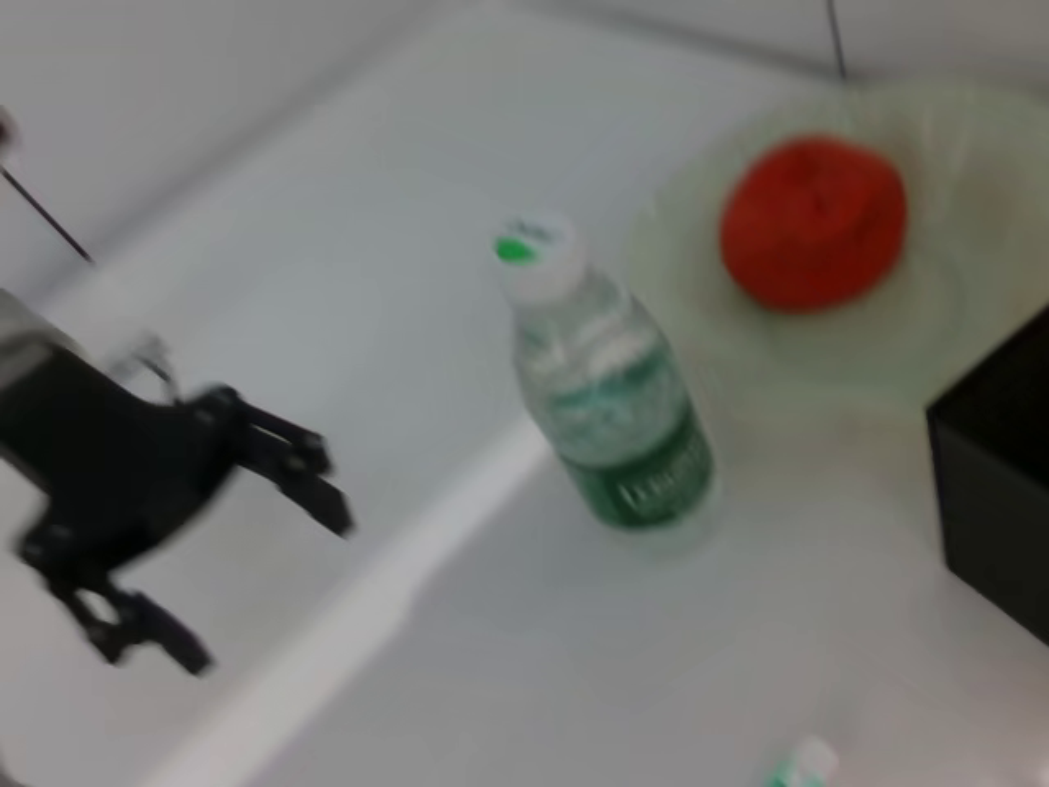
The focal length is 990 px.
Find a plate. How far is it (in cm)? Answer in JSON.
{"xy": [967, 313], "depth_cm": 45.4}
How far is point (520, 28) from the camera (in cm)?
78.9
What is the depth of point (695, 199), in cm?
51.0
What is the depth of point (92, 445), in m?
0.373
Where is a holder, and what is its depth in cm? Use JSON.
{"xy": [1000, 494], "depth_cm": 31.0}
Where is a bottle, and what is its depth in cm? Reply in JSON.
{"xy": [602, 395], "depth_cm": 35.9}
